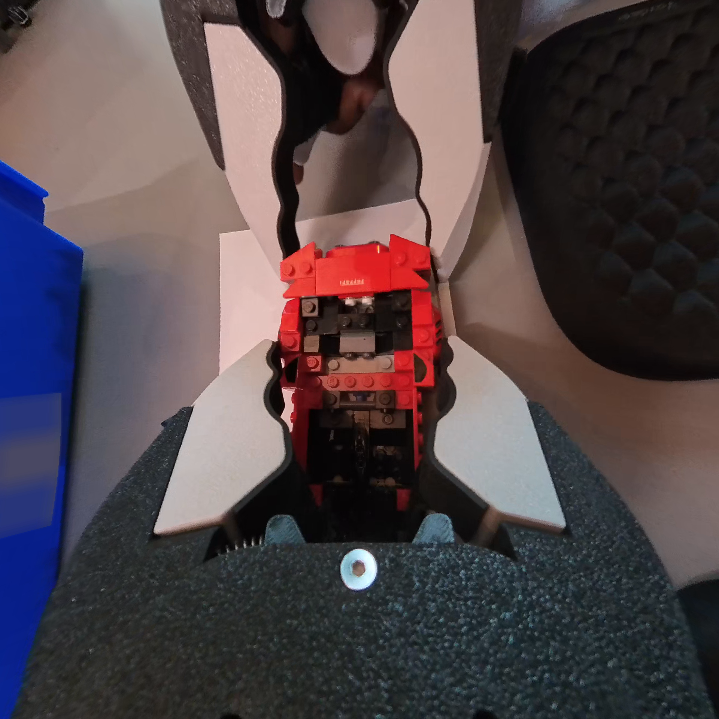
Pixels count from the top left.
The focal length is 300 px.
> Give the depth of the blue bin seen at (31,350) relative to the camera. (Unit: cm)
approx. 16 centimetres
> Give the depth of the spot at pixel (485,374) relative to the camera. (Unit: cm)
approx. 10 centimetres
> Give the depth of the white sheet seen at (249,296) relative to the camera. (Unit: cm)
approx. 18 centimetres
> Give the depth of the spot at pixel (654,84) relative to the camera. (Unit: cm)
approx. 14 centimetres
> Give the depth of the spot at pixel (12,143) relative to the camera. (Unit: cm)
approx. 25 centimetres
